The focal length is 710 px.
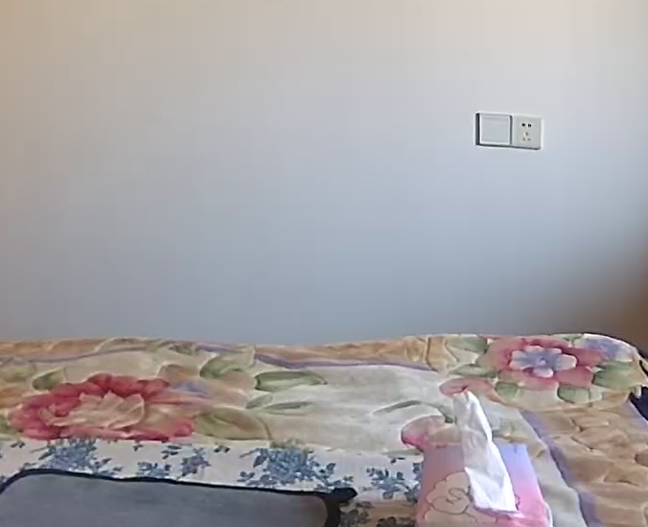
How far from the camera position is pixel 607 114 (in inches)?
67.20

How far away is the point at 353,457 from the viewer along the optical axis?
656 millimetres

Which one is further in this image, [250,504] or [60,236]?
[60,236]

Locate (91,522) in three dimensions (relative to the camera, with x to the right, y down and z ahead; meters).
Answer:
(-0.177, 0.193, 0.494)

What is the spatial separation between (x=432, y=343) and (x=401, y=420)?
11.10 inches

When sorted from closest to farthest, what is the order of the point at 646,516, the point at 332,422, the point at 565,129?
the point at 646,516
the point at 332,422
the point at 565,129

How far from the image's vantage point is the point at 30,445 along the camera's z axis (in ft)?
2.205

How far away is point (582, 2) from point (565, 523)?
151.8cm

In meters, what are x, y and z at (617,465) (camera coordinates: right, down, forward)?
(0.310, 0.200, 0.677)

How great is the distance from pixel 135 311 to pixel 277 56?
2.490ft

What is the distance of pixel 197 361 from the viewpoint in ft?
3.385

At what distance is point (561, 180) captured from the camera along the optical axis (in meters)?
1.735

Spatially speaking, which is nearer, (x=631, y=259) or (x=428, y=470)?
(x=428, y=470)

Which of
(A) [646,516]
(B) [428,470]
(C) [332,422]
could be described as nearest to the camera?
(B) [428,470]

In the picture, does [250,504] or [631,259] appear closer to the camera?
[250,504]

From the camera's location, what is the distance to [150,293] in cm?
183.1

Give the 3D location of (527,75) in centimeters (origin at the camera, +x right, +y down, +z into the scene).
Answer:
(51.2, -48.8, 171.4)

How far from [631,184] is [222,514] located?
1.539 metres

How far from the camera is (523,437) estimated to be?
2.506 ft

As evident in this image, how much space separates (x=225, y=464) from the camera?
0.643 m

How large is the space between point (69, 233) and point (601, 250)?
4.578ft

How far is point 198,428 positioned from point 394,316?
1.054 meters

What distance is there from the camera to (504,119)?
1730mm
